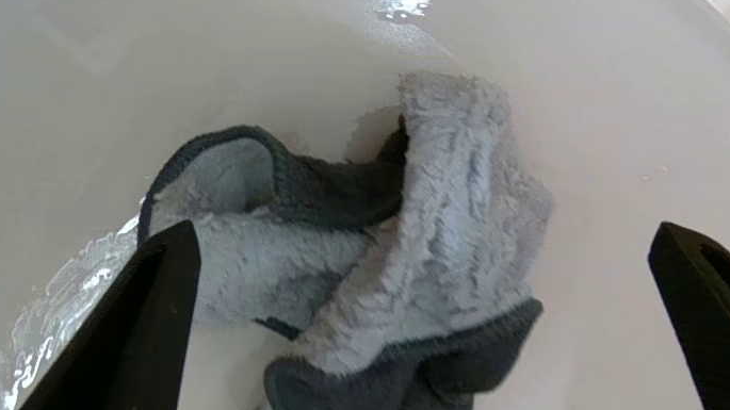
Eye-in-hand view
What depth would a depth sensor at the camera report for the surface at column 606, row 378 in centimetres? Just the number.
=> 24.7
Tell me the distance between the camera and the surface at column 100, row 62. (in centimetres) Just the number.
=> 22.3
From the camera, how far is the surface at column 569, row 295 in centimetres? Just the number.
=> 24.4
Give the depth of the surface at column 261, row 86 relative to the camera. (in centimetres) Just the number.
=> 22.8
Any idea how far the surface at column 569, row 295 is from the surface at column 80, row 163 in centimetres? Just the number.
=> 17.2
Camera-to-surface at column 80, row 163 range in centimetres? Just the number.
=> 22.4
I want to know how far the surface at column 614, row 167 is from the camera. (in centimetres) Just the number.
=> 24.4
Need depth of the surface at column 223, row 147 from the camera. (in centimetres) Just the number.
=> 18.5
